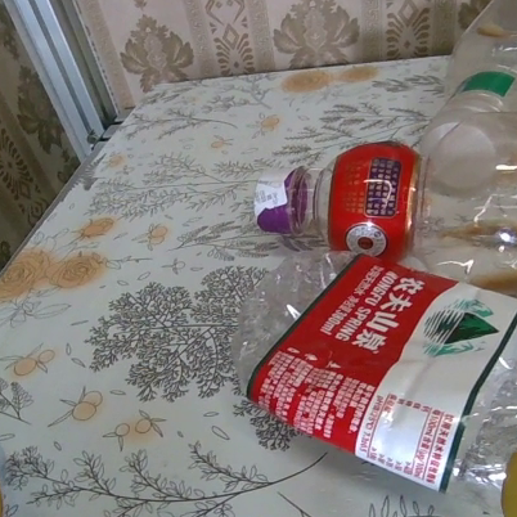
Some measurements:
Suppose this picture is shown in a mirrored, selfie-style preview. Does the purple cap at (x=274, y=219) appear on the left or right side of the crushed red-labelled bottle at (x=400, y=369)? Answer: right
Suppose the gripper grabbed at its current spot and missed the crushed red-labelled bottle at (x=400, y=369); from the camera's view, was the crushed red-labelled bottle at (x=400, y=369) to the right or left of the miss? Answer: right
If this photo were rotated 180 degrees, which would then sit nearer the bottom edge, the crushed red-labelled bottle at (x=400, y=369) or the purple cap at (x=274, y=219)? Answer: the purple cap
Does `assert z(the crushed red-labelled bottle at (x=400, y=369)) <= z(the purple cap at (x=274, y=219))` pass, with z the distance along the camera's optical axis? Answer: yes
